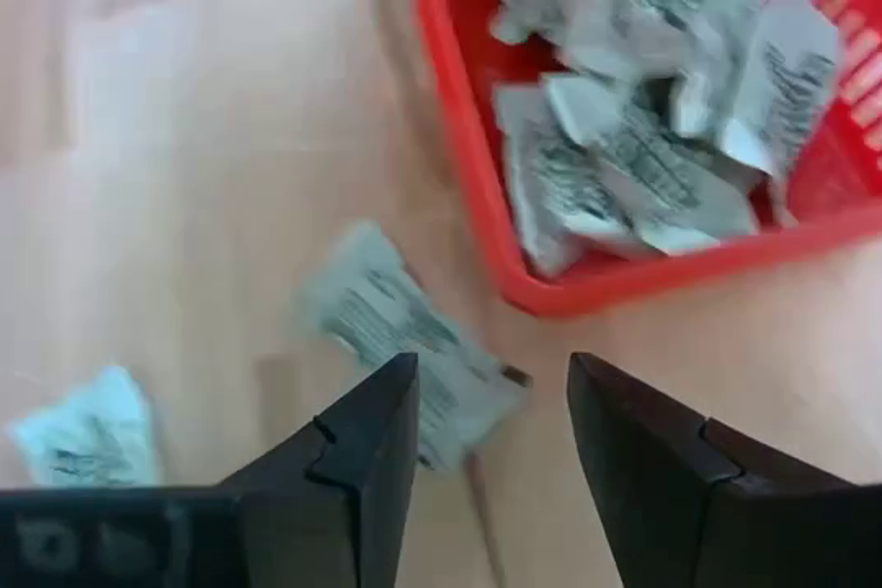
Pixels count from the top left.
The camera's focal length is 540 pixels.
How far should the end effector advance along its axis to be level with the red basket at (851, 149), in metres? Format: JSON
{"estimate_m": 0.039}
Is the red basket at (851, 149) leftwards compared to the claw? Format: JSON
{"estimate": false}
